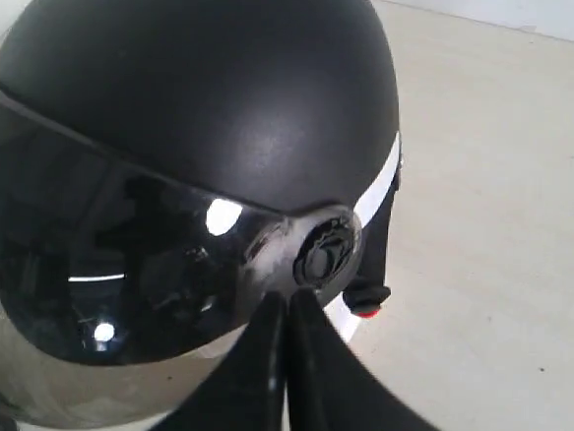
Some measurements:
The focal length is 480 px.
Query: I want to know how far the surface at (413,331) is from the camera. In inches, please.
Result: 19.3
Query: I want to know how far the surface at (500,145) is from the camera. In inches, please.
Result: 21.5
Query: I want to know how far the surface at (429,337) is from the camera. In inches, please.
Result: 19.0
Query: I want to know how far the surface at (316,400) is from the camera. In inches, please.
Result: 2.9
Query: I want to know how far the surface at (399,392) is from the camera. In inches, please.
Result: 18.5
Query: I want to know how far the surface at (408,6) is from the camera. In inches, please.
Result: 26.1
